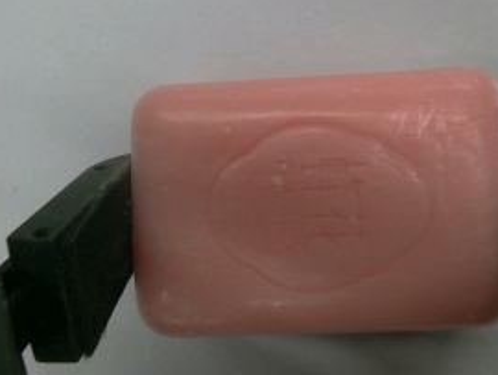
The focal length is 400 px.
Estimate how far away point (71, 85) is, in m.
0.111
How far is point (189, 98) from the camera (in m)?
0.077
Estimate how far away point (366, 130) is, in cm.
7.2
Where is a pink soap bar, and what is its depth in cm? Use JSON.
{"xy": [323, 207], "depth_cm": 7.4}
